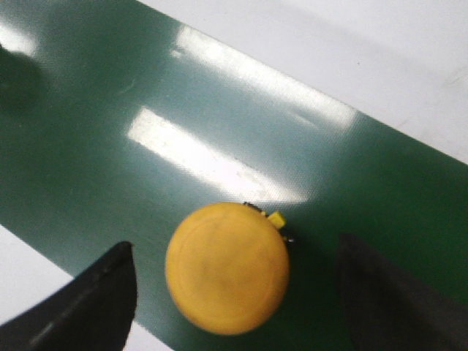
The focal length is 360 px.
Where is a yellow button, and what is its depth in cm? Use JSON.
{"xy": [228, 262], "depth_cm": 12.0}
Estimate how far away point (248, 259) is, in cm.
12.0
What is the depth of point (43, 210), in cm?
20.0
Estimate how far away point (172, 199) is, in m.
0.190
